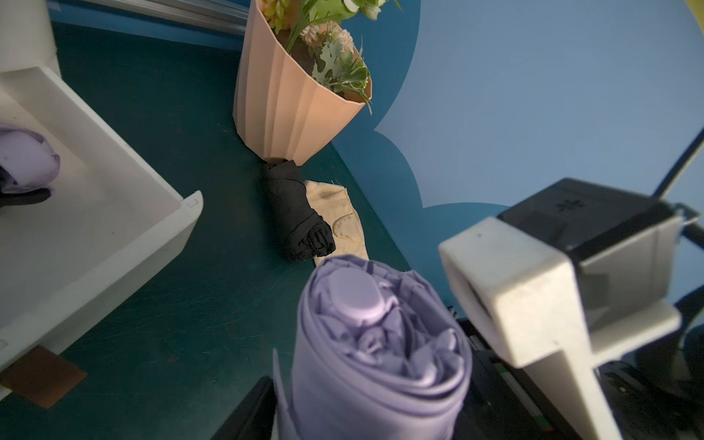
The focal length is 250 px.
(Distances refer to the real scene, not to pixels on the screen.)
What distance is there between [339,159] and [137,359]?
0.463 meters

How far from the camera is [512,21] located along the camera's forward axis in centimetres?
37.3

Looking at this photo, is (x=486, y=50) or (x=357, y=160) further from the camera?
(x=357, y=160)

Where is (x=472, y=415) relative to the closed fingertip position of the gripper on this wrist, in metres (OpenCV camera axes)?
(0.062, 0.034, 0.026)

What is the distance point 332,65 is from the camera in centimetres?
35.3

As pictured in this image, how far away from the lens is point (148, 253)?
174mm

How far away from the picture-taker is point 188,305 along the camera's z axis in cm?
28.8

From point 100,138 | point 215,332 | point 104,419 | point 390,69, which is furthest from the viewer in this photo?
point 390,69

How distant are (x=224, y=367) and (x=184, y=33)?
1.651ft

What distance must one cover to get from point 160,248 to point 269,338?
0.631ft

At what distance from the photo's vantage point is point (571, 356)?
6.8 centimetres

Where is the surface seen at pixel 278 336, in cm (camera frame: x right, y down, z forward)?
(-9.6, 13.2, 33.7)

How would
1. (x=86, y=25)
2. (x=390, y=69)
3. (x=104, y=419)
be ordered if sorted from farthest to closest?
(x=390, y=69), (x=86, y=25), (x=104, y=419)

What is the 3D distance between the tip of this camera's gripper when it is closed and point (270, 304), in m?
0.278

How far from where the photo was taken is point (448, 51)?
0.427 meters

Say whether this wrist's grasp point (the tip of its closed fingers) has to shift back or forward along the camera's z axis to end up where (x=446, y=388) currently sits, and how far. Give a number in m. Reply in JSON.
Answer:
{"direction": "back", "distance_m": 0.035}

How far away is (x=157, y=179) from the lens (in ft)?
0.616

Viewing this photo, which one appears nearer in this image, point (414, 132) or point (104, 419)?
point (104, 419)

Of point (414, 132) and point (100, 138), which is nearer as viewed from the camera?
point (100, 138)

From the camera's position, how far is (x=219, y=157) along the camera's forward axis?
38.0 cm

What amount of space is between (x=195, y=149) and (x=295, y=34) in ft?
0.674

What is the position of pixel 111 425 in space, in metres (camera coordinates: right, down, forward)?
(-0.214, 0.162, 0.220)

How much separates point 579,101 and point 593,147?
68 millimetres

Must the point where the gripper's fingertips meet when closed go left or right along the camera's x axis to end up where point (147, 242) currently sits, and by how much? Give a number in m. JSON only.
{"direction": "left", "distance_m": 0.143}

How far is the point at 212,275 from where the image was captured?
12.40 inches

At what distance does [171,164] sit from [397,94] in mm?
414

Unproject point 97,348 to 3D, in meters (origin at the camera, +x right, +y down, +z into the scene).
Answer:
(-0.238, 0.102, 0.232)
